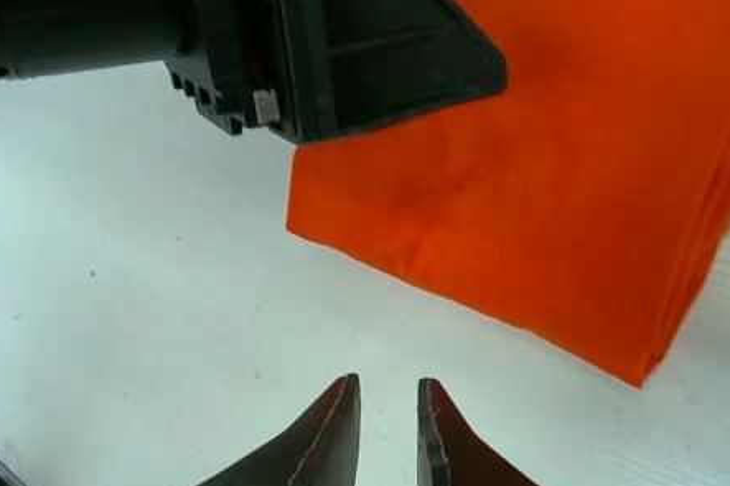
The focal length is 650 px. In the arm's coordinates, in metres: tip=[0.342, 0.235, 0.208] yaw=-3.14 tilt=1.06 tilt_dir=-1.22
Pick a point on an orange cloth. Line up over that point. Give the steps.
Orange cloth: pixel (674, 45)
Spot straight below the gripper: (606, 382)
Gap right in the picture ≈ 0.040 m
Gap up in the picture ≈ 0.145 m
Picture right, in the arm's axes = (cos(yaw), sin(yaw)) = (cos(-3.14), sin(-3.14)) = (-1.000, -0.002)
Picture up, in the arm's axes = (-sin(yaw), cos(yaw)) = (0.002, -1.000)
Move = gap right × picture right + gap up × picture up = 0.040 × (-1.000, -0.002) + 0.145 × (0.002, -1.000) = (-0.040, -0.145) m
Goal = tip + move = (0.342, 0.235) + (-0.040, -0.145) = (0.302, 0.090) m
Distance to move = √((-0.040)² + (-0.145)²) = 0.150 m
Lined up to begin with (within 0.02 m)? 0.150 ≥ 0.02, so no
